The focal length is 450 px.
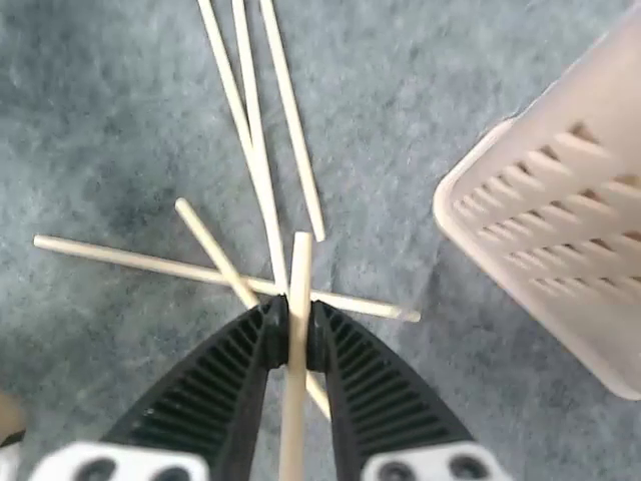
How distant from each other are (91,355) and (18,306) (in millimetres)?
46

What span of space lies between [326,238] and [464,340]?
8.4cm

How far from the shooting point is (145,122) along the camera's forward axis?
239mm

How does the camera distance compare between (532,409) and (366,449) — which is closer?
(366,449)

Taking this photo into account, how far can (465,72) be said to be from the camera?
0.780 ft

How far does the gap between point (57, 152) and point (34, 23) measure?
0.243 ft

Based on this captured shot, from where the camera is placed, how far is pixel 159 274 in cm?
23.0

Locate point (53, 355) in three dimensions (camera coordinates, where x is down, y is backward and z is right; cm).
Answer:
(6.0, -22.7, -13.0)

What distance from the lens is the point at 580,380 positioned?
0.22m

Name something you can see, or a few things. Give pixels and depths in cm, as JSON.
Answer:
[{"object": "grey felt-like table covering", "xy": [91, 120], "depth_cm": 23.9}]

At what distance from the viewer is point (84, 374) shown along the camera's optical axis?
8.88 inches

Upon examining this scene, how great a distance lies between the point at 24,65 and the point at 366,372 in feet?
0.82

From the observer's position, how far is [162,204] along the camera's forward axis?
0.767 ft

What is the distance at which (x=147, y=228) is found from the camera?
0.23m

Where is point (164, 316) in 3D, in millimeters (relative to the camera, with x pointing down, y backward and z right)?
(40, -228, -75)

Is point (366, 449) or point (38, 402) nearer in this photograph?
point (366, 449)

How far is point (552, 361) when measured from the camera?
0.22 meters
